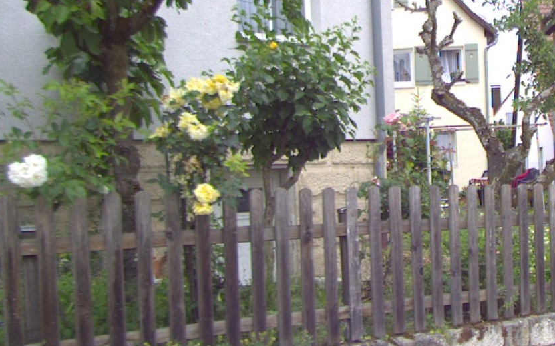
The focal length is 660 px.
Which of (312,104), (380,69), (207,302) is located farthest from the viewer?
(380,69)

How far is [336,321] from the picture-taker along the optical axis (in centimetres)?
353

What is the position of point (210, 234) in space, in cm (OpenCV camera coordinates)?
(-31, 29, 332)

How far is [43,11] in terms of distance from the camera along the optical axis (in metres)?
3.63

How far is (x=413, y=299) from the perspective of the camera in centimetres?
366

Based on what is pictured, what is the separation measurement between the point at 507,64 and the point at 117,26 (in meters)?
2.67

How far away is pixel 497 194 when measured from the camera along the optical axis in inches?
153

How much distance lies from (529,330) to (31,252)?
2790 mm

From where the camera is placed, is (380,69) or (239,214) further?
(380,69)

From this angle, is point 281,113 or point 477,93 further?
point 477,93

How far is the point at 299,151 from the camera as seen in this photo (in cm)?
515

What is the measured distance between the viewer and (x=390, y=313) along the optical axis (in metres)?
3.61

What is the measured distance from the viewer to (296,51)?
5014 mm

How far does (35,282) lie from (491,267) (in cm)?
260

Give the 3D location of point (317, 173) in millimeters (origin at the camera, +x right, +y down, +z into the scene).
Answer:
(426, 4, 6865)

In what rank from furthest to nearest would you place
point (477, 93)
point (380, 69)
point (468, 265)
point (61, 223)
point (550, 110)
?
point (477, 93), point (380, 69), point (550, 110), point (468, 265), point (61, 223)

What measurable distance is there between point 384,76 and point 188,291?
4.49 metres

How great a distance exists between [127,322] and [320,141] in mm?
2100

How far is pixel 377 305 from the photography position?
11.7 ft

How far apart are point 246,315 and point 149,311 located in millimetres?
514

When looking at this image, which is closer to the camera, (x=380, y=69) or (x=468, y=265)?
(x=468, y=265)

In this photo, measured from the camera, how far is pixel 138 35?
407cm

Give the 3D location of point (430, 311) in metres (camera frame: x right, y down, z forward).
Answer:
(0.89, 0.78, 3.72)
